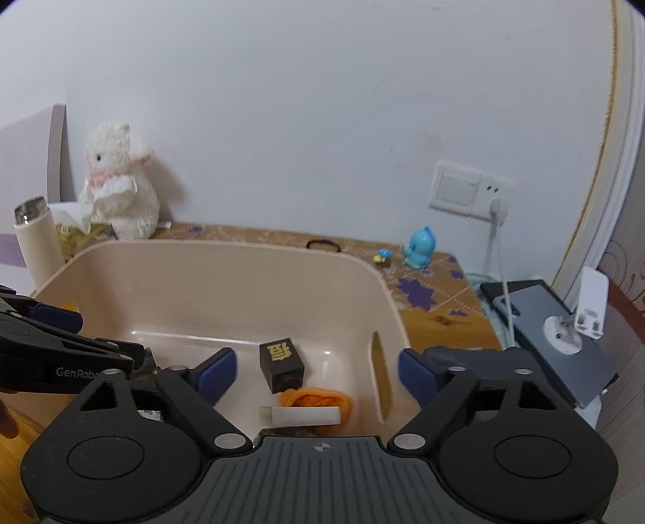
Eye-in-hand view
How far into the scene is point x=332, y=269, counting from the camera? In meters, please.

about 0.280 m

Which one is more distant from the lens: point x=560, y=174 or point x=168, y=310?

point x=560, y=174

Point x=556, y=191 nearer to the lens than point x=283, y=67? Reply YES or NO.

NO

